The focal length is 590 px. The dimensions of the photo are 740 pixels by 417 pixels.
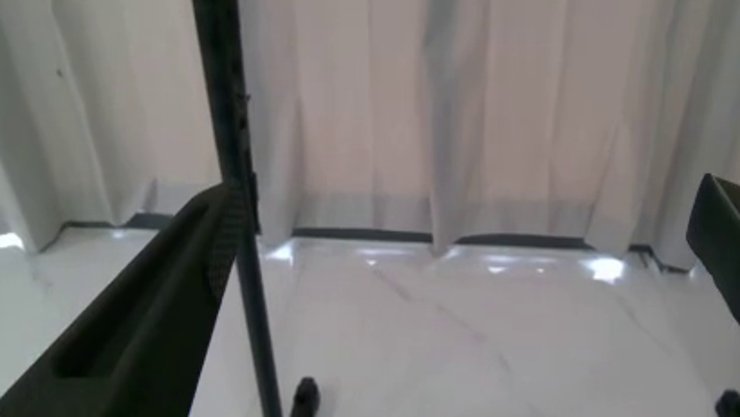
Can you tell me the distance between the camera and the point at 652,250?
134.5cm

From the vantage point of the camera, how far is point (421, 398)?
1008mm

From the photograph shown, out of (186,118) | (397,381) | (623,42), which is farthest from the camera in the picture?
(186,118)

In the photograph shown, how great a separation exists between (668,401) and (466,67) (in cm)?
76.1

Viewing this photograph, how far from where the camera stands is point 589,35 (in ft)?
3.89

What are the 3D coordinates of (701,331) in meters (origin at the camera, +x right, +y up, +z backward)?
(0.676, -0.251, -1.135)

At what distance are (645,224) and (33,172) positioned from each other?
1.41 meters

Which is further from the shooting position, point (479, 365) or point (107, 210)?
point (107, 210)

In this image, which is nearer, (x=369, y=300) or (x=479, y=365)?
(x=479, y=365)

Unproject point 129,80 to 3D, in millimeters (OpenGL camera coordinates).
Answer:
(-517, 278, -1319)

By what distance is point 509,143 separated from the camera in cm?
132.7

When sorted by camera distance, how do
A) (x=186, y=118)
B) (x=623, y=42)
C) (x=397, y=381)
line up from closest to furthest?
(x=397, y=381)
(x=623, y=42)
(x=186, y=118)

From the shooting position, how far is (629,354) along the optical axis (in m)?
1.08

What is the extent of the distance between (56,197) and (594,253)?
128.2 cm

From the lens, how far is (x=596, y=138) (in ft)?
4.23

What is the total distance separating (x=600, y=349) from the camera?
1.10 metres

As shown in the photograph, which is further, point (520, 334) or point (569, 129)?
point (569, 129)

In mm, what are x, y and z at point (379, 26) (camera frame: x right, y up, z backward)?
(24, 380, -1229)

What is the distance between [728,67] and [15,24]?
143.1 cm

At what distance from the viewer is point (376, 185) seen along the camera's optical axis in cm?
140.4

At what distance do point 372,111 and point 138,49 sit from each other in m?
0.51

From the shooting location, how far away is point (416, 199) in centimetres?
138.5

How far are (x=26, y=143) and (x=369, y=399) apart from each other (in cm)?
96.0
